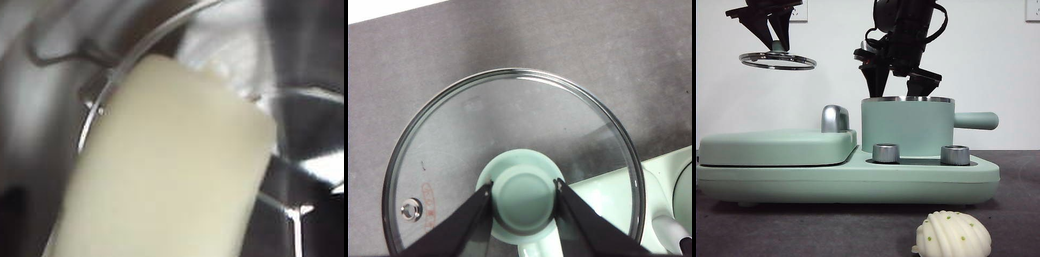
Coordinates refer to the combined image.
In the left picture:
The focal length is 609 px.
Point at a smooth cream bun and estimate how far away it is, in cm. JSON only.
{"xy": [169, 144], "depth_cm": 10.7}
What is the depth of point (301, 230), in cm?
15.5
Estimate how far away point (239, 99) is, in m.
0.115
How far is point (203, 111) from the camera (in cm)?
11.1
